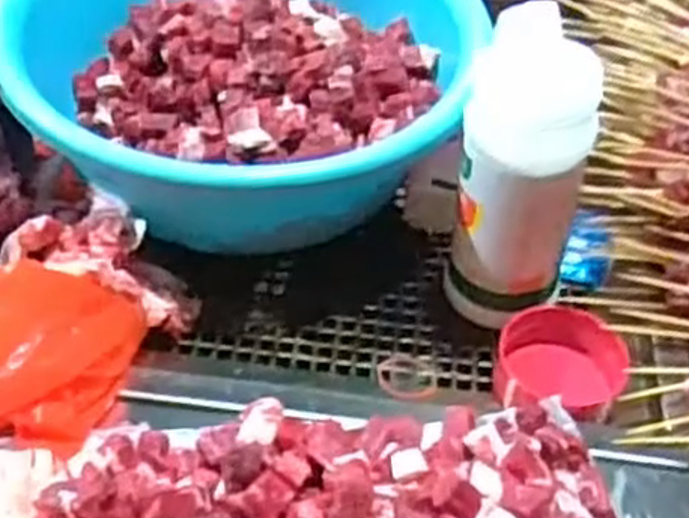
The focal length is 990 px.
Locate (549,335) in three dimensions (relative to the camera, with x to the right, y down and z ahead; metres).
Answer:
(0.109, 0.041, 0.537)

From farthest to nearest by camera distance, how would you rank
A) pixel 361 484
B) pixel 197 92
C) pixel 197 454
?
1. pixel 197 92
2. pixel 197 454
3. pixel 361 484

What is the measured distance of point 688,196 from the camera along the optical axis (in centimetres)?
51.6

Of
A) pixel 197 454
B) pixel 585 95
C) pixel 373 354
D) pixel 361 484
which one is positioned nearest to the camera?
pixel 361 484

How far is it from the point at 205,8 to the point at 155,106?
0.070 metres

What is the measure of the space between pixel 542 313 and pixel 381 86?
172 millimetres

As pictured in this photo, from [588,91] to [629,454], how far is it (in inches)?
6.97

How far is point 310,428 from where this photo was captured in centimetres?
44.0

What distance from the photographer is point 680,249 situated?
539 millimetres

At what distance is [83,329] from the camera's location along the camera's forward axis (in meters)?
0.479

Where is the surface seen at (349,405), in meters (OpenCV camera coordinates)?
(0.003, 0.074, 0.500)

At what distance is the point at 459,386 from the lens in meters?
0.546

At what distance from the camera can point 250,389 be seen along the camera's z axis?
0.505 metres

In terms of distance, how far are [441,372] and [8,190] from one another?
25.8cm

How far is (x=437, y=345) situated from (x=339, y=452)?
0.503 ft

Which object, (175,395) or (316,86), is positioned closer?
(175,395)

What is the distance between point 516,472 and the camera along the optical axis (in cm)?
42.5

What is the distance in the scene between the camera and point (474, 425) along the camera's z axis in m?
0.472

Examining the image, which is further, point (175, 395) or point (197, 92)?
point (197, 92)

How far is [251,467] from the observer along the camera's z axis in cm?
40.3

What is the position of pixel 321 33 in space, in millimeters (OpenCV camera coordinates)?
(-14, -138, 606)

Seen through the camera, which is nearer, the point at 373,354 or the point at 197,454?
the point at 197,454

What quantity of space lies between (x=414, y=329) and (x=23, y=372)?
0.221 meters
